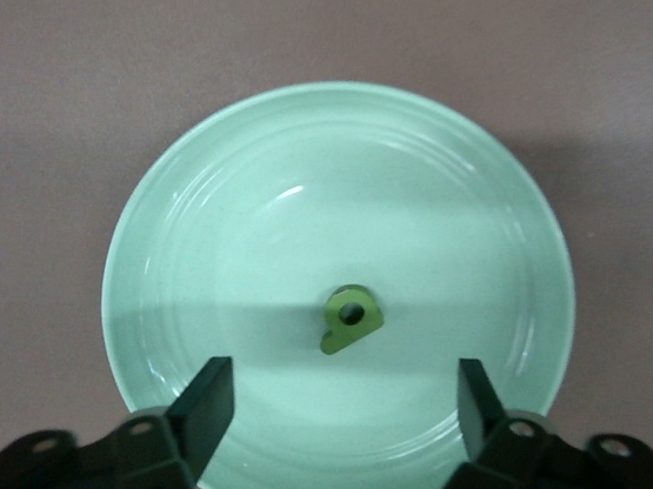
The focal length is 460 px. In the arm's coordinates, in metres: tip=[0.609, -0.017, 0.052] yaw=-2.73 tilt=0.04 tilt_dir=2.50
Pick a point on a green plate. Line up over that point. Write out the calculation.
Green plate: at (311, 189)
Spot straight below the gripper: (348, 341)
Offset right in the picture ≈ -0.015 m
Offset up in the picture ≈ 0.069 m
Picture right, in the arm's axes = (cos(yaw), sin(yaw)) = (cos(-2.73), sin(-2.73)) = (-0.916, -0.400)
Picture up, in the arm's axes = (-sin(yaw), cos(yaw)) = (0.400, -0.916)
Move = offset right · picture right + offset up · picture up = -0.015 · (-0.916, -0.400) + 0.069 · (0.400, -0.916) = (0.041, -0.057) m
New position = tip + move = (0.609, -0.017) + (0.041, -0.057) = (0.650, -0.074) m
Distance to move = √(0.041² + (-0.057)²) = 0.070 m
Lined up before moving (within 0.02 m)? 0.070 ≥ 0.02, so no
